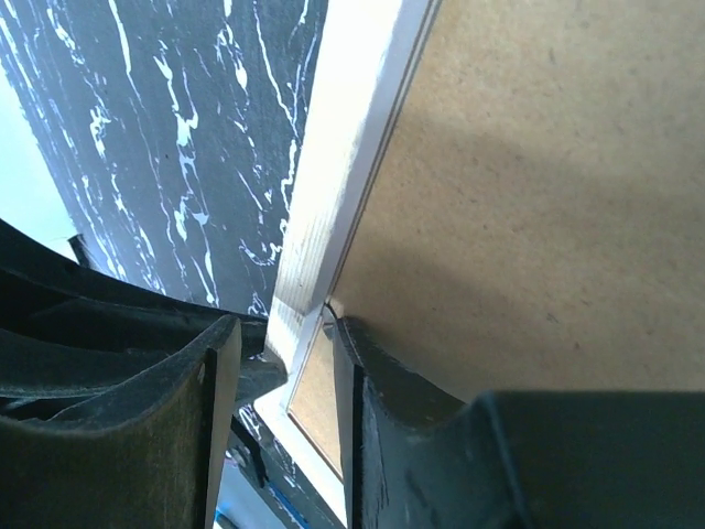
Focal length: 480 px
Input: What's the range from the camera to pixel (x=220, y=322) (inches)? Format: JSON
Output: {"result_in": 5.2}
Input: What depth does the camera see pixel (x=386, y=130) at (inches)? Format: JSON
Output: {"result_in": 4.0}
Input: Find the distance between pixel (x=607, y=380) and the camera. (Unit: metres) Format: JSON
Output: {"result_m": 0.092}
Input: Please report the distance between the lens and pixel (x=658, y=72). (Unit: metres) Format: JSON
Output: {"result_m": 0.065}
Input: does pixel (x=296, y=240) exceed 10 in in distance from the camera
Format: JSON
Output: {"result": false}
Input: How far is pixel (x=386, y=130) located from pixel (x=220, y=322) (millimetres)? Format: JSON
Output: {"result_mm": 69}
